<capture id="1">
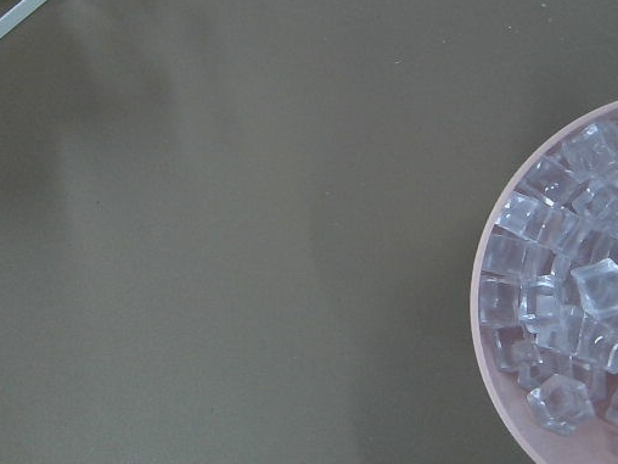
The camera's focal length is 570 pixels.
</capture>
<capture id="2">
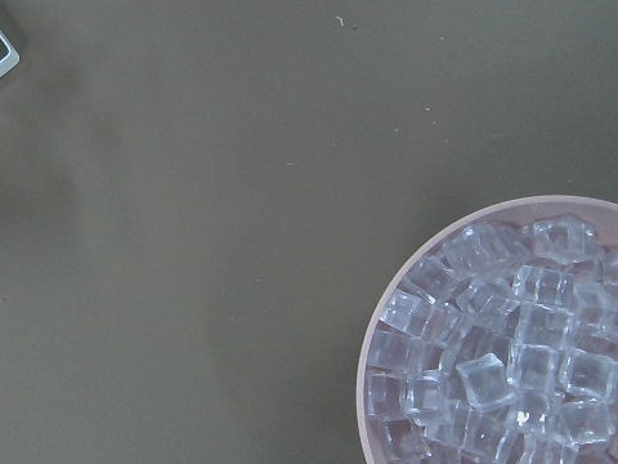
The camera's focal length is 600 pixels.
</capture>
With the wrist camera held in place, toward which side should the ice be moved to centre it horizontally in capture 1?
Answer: left
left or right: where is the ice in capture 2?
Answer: right
